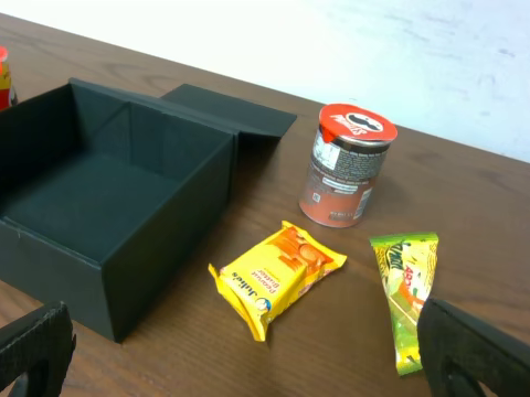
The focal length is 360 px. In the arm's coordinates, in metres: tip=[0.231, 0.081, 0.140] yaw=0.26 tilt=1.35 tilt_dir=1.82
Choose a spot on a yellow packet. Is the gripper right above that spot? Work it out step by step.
Yellow packet: pixel (276, 274)
Going straight down, the gripper lands: below the image
Error right in the image ≈ 0.035 m
Error up in the image ≈ 0.125 m
Image right, in the arm's axes = (cos(yaw), sin(yaw)) = (cos(0.26), sin(0.26)) = (0.966, 0.257)
Image up, in the arm's axes = (-sin(yaw), cos(yaw)) = (-0.257, 0.966)
Move = error right · image right + error up · image up = 0.035 · (0.966, 0.257) + 0.125 · (-0.257, 0.966) = (0.002, 0.130) m
New position = tip + move = (0.231, 0.081) + (0.002, 0.130) = (0.233, 0.211) m
Length of the move = √(0.002² + 0.130²) = 0.130 m
Lined up (within 0.02 m)? 0.130 ≥ 0.02, so no
